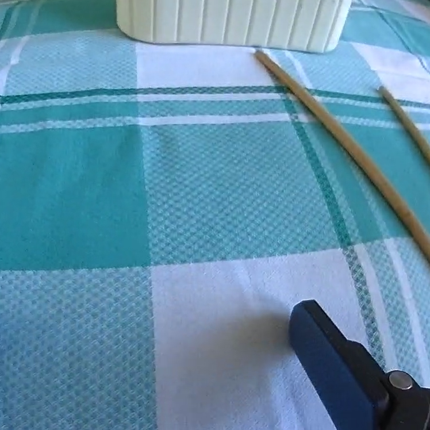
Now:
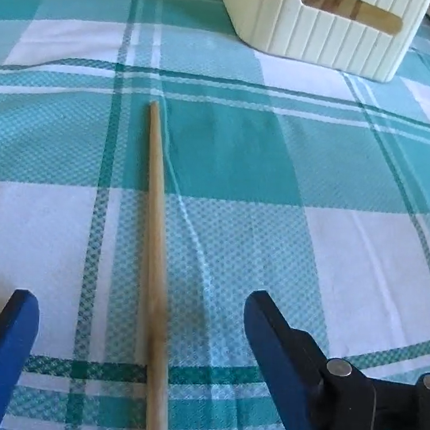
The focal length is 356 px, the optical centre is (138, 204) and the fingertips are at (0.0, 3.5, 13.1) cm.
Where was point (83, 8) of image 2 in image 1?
out of view
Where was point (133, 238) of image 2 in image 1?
out of view
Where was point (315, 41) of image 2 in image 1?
[213, 16]
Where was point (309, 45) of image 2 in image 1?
[206, 21]
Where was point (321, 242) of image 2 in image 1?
[170, 320]
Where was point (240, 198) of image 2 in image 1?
[53, 265]
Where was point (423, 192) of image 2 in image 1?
[371, 207]
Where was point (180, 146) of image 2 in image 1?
out of view
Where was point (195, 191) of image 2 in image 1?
out of view
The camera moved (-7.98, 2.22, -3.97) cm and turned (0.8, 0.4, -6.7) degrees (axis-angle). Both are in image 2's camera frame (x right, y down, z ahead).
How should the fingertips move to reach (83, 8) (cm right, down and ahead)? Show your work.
Match in image 1: out of view, so can't triangulate
Estimated depth ≈ 26.6 cm
Right of the camera ≈ -4.7 cm
Down from the camera ≈ -16.5 cm
Offset = (right, down, depth) − fingertips = (-4.7, -16.5, 26.6) − (0.0, 3.5, 13.1) = (-4.7, -20.0, 13.5) cm
Between the fingers? no
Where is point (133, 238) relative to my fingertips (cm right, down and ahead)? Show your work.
Match in image 1: out of view, so can't triangulate
Estimated depth ≈ 14.3 cm
Right of the camera = (x − centre x) × depth / focal length = (133 − 138) × 14.3 / 356 = -0.2 cm
Down from the camera = (y − centre y) × depth / focal length = (238 − 204) × 14.3 / 356 = 1.4 cm
Offset = (right, down, depth) − fingertips = (-0.2, 1.4, 14.3) − (0.0, 3.5, 13.1) = (-0.2, -2.1, 1.2) cm
Between the fingers? no
